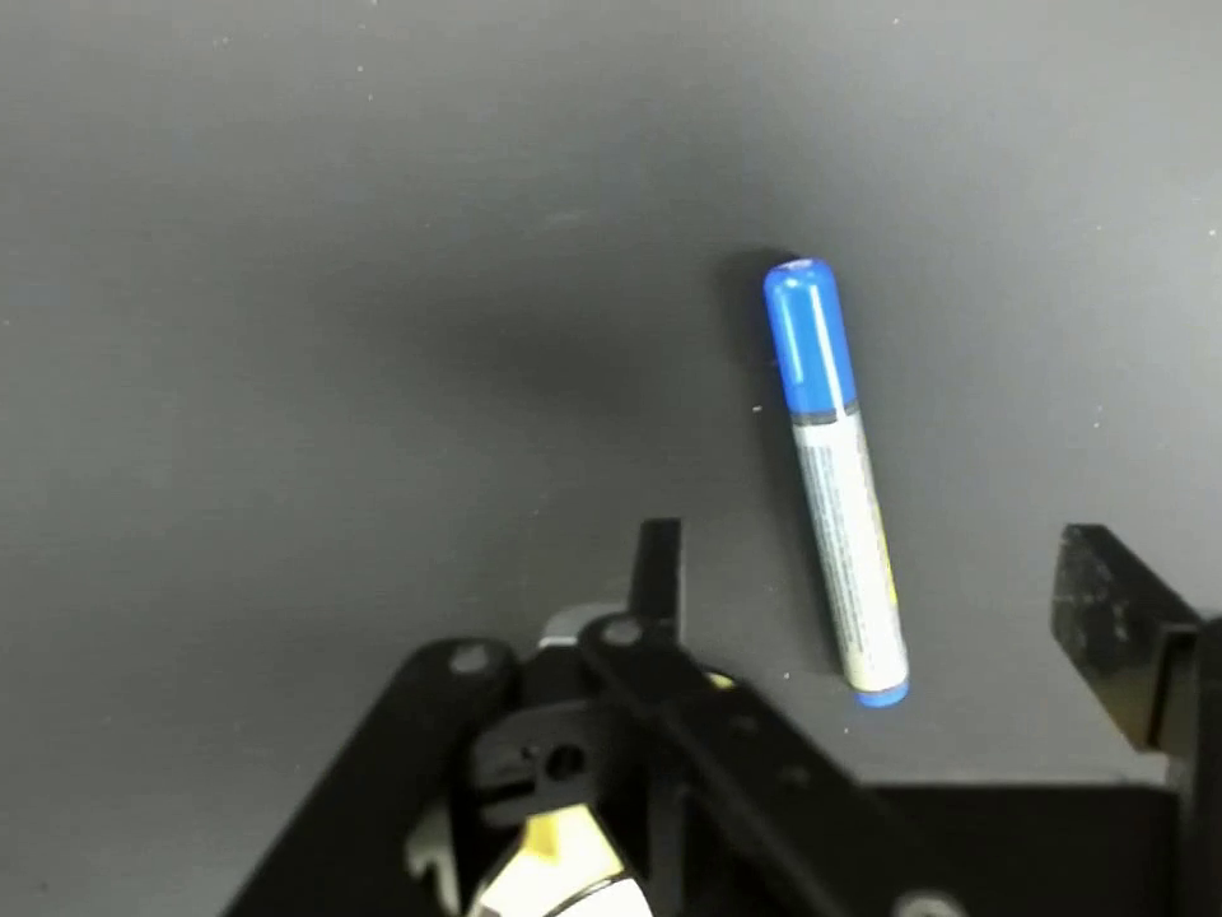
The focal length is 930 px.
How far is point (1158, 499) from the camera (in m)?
0.279
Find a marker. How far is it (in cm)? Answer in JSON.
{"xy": [852, 547], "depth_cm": 25.6}
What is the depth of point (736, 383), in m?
0.249
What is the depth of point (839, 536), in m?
0.255
